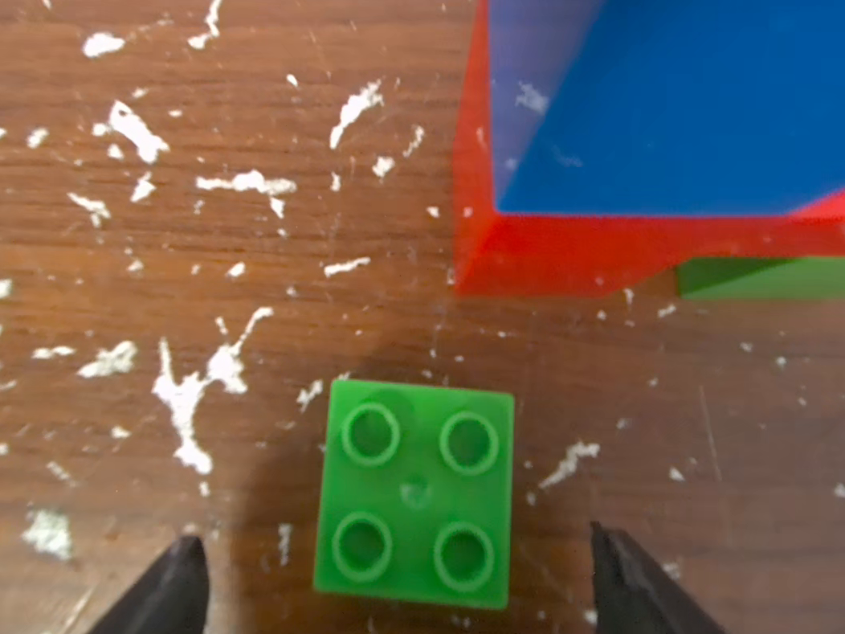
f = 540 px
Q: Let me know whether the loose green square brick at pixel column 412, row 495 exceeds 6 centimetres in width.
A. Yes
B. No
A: B
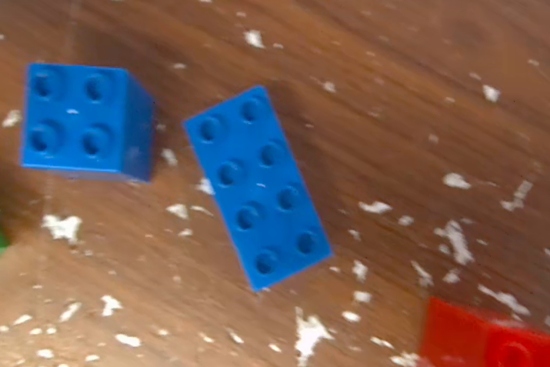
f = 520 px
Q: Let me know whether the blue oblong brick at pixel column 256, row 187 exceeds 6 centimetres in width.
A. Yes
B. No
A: B
